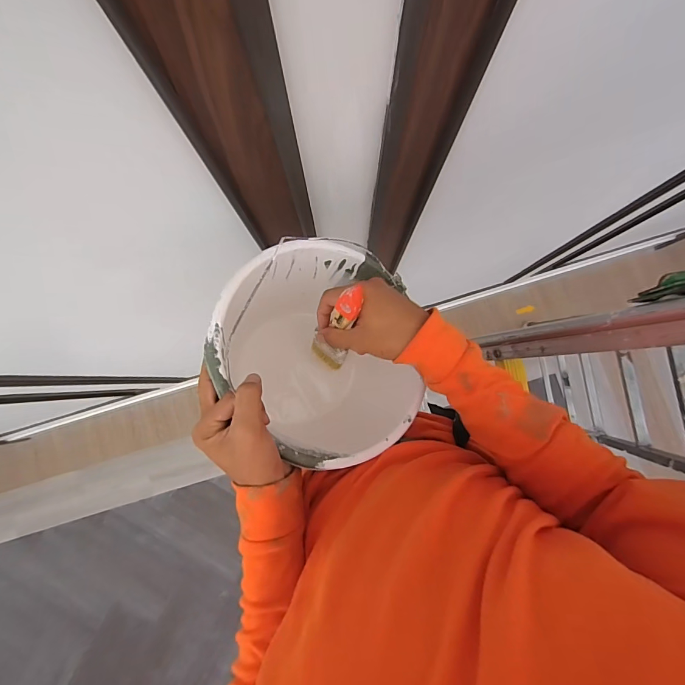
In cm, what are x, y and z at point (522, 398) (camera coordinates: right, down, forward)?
(17.2, 5.3, 37.5)

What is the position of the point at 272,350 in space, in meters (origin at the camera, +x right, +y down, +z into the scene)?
(-0.102, 0.010, 0.558)

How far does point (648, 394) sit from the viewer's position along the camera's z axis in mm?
1046

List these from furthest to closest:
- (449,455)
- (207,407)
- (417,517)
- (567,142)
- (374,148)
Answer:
(567,142)
(374,148)
(449,455)
(207,407)
(417,517)

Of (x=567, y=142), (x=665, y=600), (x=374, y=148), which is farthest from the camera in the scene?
(x=567, y=142)

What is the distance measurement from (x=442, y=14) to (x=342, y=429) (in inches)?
19.04

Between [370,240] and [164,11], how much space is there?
1.904 feet

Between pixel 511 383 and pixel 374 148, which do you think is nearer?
pixel 511 383

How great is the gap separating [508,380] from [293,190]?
34.7 cm

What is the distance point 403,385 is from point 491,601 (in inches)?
14.44

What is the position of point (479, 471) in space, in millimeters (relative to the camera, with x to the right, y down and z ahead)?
(133, 124, 382)

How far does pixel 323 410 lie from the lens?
0.574 meters

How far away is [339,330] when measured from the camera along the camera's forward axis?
0.420 meters

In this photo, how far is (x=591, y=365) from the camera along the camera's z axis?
4.727 feet

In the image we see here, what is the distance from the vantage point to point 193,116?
0.337 metres

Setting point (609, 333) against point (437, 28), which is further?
point (609, 333)

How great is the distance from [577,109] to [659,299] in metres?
1.071

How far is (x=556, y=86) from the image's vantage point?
109.9 cm

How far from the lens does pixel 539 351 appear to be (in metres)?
0.473

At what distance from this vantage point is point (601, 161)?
113.2 cm

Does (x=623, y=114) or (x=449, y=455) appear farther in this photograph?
(x=623, y=114)

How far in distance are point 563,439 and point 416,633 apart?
23.7 centimetres

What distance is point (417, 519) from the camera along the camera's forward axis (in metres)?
0.291
